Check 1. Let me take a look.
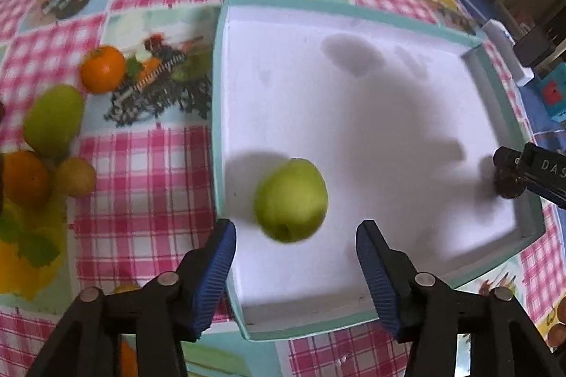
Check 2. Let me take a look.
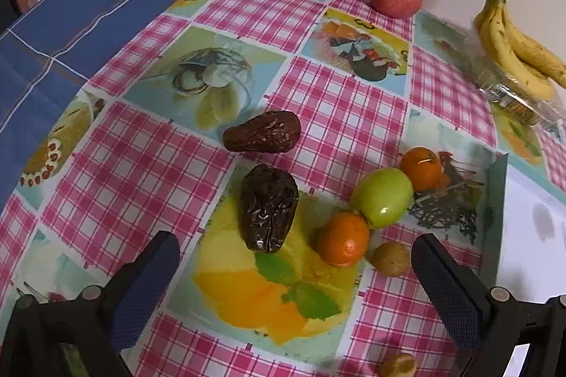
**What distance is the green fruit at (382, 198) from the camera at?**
Around 172 mm.

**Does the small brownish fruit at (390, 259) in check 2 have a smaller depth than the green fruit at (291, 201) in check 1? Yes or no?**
No.

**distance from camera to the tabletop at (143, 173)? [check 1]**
Around 155 mm.

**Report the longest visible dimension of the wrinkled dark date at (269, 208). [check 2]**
Around 53 mm.

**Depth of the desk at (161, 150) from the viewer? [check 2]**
Around 194 mm.

